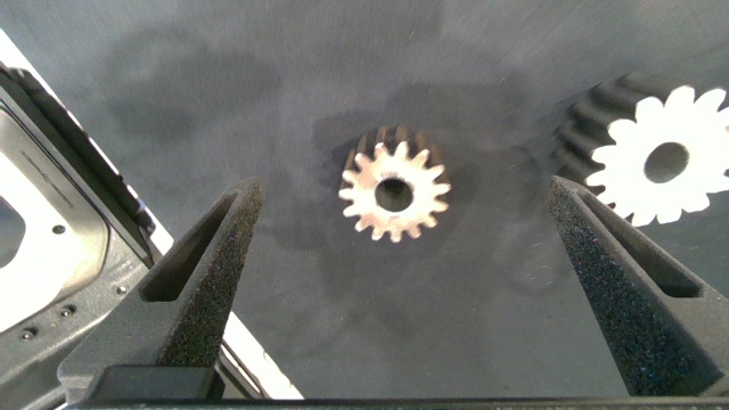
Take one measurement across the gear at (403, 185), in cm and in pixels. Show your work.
Actual span ≈ 3.9 cm
Endpoints: (341, 175), (446, 193)
Apparent span = √((446 − 341)² + (193 − 175)²) = 107 px
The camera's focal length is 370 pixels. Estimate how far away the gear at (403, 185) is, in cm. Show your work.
Distance = focal length × actual span ÷ apparent span = 370 × 3.9 ÷ 107 = 13.5 cm
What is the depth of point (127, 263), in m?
0.266
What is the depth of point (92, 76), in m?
0.150
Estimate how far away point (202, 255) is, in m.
0.089
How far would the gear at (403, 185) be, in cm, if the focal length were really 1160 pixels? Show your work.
Distance = focal length × actual span ÷ apparent span = 1160 × 3.9 ÷ 107 = 42.3 cm
